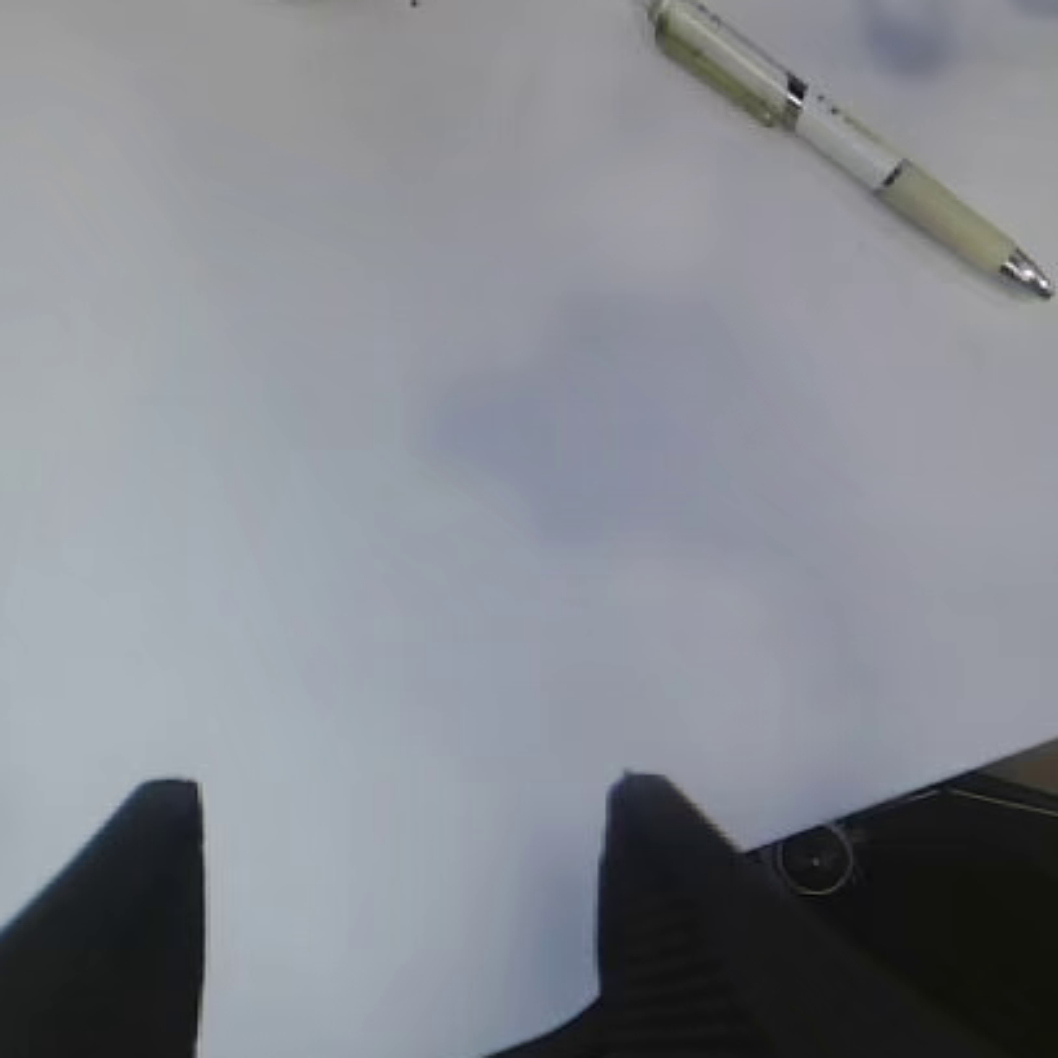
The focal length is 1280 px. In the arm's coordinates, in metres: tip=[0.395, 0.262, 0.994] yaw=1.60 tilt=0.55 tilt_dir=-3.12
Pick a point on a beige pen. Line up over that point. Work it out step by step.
Beige pen: pixel (695, 40)
Where the gripper would land: (383, 804)
Offset right in the image ≈ 0.085 m
Offset up in the image ≈ 0.213 m
Image right, in the arm's axes = (cos(yaw), sin(yaw)) = (cos(1.60), sin(1.60)) = (-0.029, 1.000)
Image up, in the arm's axes = (-sin(yaw), cos(yaw)) = (-1.000, -0.029)
Move = offset right · image right + offset up · image up = 0.085 · (-0.029, 1.000) + 0.213 · (-1.000, -0.029) = (-0.215, 0.079) m
Goal = tip + move = (0.395, 0.262) + (-0.215, 0.079) = (0.180, 0.341) m
Distance to move = √((-0.215)² + 0.079²) = 0.229 m
Lined up already (within 0.02 m)? 0.229 ≥ 0.02, so no
